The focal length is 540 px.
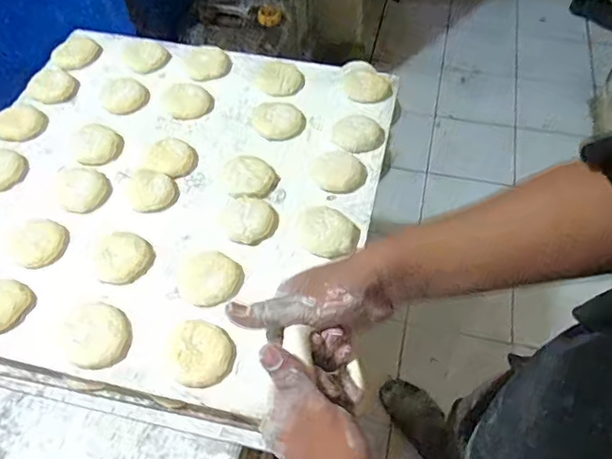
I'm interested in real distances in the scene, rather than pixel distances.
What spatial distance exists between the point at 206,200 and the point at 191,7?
95.1 cm

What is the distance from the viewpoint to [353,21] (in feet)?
6.565

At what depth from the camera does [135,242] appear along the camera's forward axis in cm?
66.4

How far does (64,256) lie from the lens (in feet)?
2.268

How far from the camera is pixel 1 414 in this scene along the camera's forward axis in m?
0.658

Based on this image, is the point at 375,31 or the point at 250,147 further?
the point at 375,31

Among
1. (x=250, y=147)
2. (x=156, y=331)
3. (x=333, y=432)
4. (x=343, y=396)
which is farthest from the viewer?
(x=250, y=147)

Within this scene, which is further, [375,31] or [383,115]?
[375,31]

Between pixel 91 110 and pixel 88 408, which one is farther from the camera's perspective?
pixel 91 110

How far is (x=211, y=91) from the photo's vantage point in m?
0.872

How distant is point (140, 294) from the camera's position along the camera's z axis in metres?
0.652

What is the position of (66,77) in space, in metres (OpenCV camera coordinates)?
(-0.396, -0.251, 0.893)

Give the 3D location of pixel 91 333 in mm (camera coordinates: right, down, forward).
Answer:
(-238, 115, 601)

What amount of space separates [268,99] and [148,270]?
1.111 feet

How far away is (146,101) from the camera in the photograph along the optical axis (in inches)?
33.88

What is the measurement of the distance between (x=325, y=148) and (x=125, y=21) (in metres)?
0.920

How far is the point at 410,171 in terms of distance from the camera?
6.662 ft

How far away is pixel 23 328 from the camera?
0.626 m

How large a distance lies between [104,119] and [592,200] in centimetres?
69.7

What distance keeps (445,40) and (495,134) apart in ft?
1.875

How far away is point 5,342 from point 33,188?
24.0 centimetres

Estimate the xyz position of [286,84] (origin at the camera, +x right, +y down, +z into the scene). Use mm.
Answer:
(-30, -229, 857)

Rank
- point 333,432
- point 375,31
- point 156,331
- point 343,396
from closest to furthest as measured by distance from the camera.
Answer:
point 333,432, point 343,396, point 156,331, point 375,31
